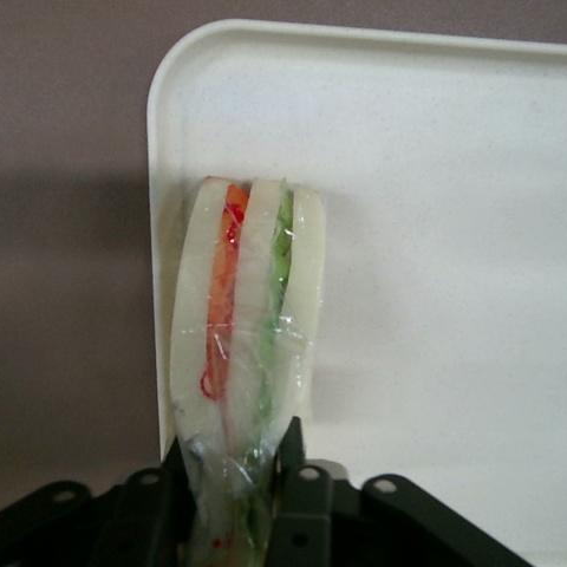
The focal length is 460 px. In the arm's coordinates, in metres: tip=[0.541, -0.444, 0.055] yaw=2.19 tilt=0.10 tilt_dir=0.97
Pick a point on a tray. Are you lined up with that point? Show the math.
Tray: pixel (495, 176)
Where the gripper would land: (266, 436)
Offset right in the picture ≈ 0.098 m
Offset up in the picture ≈ 0.087 m
Picture right, in the arm's axes = (cos(yaw), sin(yaw)) = (cos(2.19), sin(2.19)) = (-0.580, 0.814)
Picture up, in the arm's axes = (-sin(yaw), cos(yaw)) = (-0.814, -0.580)
Move = offset right · picture right + offset up · picture up = 0.098 · (-0.580, 0.814) + 0.087 · (-0.814, -0.580) = (-0.128, 0.029) m
Target = tip + move = (0.541, -0.444) + (-0.128, 0.029) = (0.413, -0.415) m
Distance to move = √((-0.128)² + 0.029²) = 0.131 m
Lined up (within 0.02 m)? 0.131 ≥ 0.02, so no
